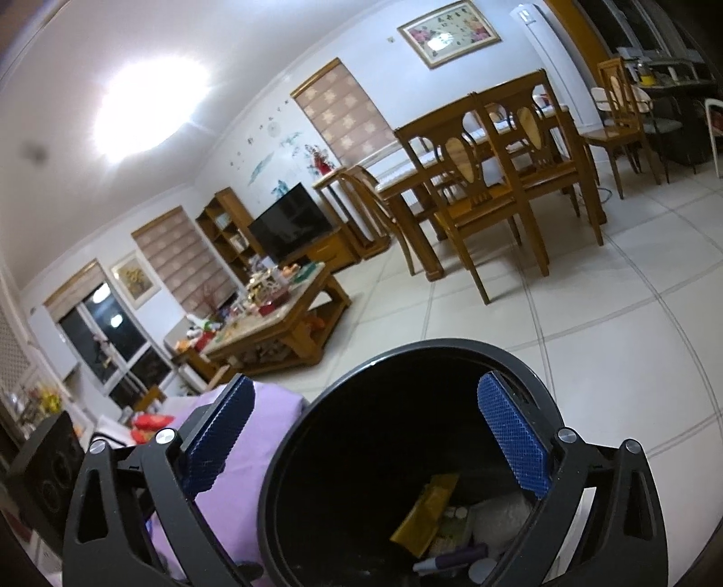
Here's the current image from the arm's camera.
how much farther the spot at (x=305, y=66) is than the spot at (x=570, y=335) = 5.4 ft
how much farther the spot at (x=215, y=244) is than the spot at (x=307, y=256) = 2.2 ft
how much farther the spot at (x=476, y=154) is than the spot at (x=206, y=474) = 3.4 ft
